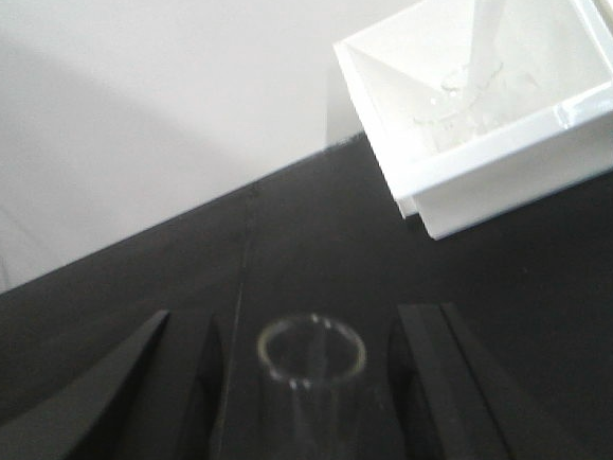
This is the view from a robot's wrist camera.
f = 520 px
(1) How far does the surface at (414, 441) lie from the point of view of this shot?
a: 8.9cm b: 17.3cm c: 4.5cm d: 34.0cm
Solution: a
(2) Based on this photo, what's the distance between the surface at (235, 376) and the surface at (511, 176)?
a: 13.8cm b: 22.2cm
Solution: b
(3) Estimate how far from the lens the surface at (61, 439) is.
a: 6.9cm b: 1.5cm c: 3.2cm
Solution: a
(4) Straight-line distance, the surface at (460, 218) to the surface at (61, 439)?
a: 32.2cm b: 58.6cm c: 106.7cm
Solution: a
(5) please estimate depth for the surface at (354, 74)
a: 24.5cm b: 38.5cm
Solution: b
